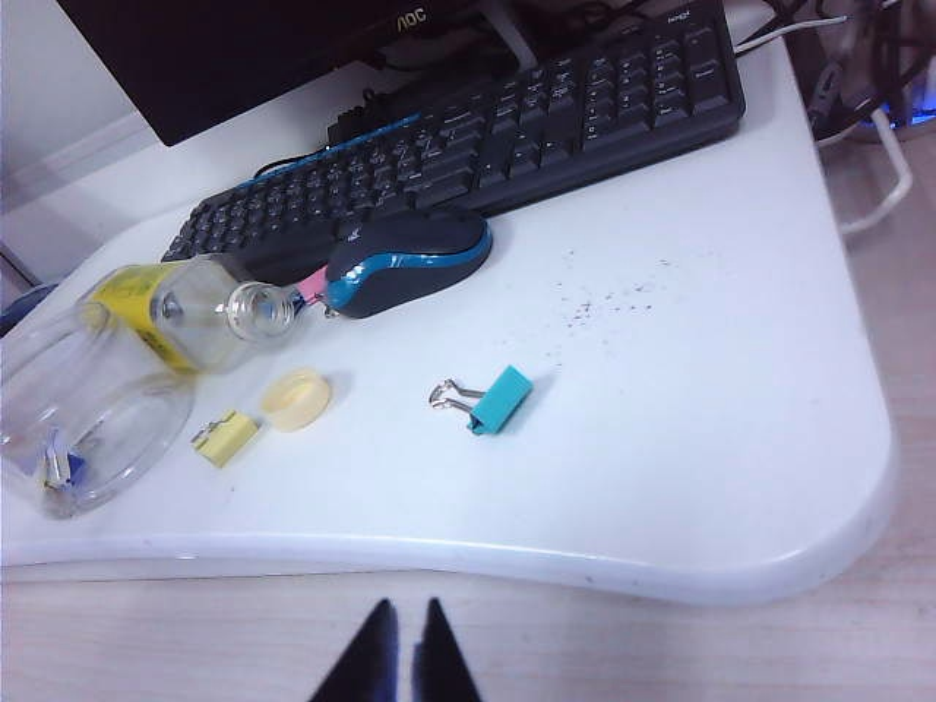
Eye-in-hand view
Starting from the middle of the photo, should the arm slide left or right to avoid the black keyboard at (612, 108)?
left

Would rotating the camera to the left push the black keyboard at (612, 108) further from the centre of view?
yes

